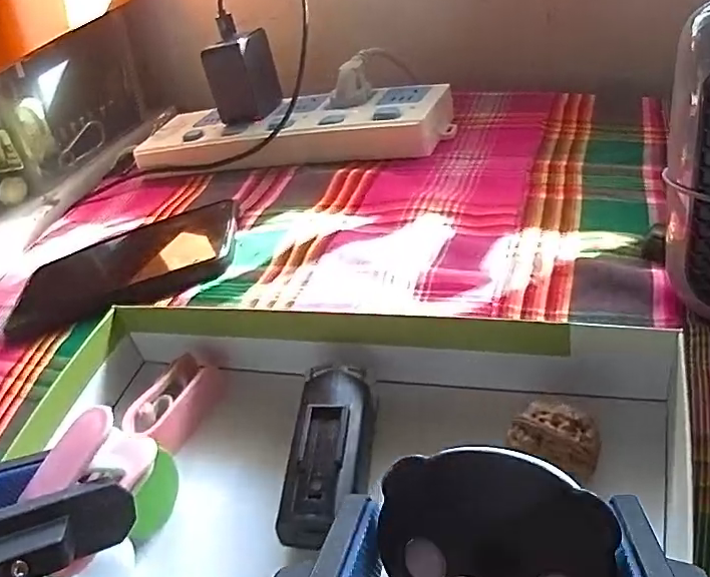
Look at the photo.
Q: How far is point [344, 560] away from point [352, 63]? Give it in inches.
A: Roughly 15.9 in in a straight line.
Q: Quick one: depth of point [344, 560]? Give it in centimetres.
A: It's roughly 9.3 cm from the lens.
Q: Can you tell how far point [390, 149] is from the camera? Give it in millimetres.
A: It's 400 mm away.
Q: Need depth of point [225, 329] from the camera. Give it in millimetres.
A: Looks like 252 mm.
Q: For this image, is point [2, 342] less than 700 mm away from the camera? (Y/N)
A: Y
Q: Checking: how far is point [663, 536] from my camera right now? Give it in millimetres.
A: Close to 157 mm.
